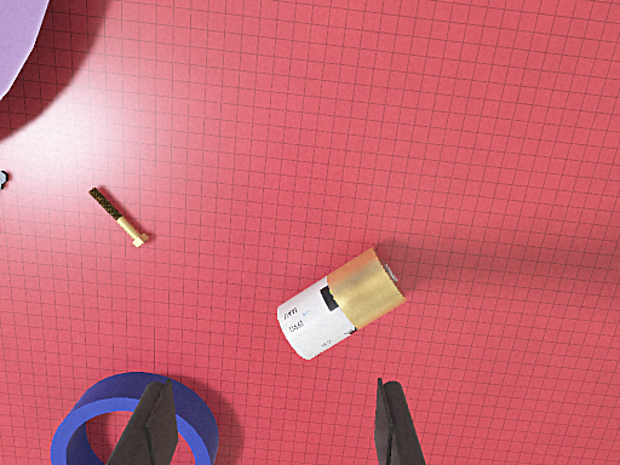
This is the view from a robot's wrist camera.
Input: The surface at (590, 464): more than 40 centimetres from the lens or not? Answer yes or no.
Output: No
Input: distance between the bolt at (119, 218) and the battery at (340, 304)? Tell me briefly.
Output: Roughly 12.4 centimetres in a straight line.
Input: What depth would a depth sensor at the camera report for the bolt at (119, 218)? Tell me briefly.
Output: 23.0 centimetres.
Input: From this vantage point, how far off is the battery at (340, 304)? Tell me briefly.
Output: Somewhere near 21.7 centimetres.
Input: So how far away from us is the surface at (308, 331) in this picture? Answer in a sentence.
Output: The depth is 22.0 centimetres.
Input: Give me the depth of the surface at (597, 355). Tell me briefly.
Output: Around 26.1 centimetres.
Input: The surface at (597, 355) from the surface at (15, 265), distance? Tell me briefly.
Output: About 34.2 centimetres apart.
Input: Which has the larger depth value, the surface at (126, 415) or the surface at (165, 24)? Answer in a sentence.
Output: That would be the surface at (126, 415).
